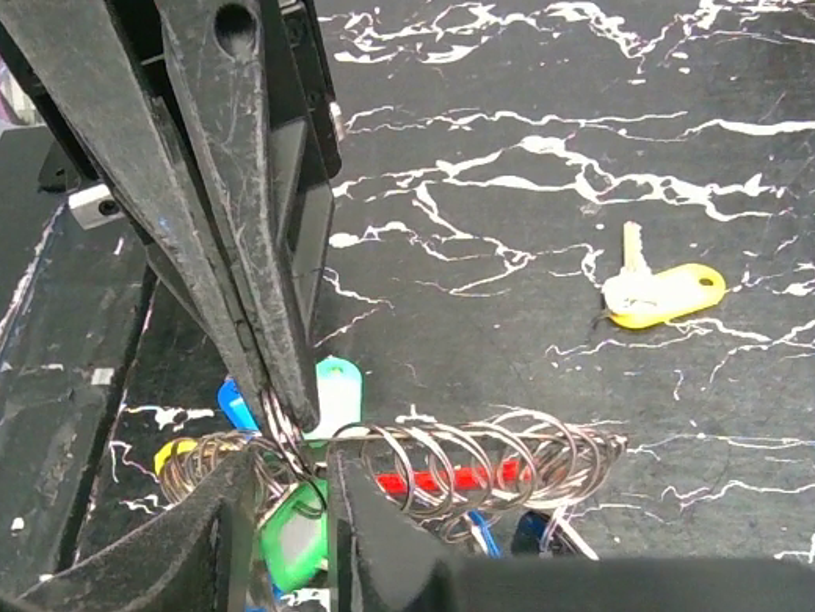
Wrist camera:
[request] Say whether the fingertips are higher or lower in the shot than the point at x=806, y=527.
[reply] higher
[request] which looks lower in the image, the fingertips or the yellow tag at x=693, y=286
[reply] the fingertips
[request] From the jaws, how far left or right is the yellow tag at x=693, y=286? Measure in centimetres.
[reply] 16.2 cm to the right
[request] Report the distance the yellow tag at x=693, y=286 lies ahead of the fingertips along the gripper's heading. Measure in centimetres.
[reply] 12.5 cm
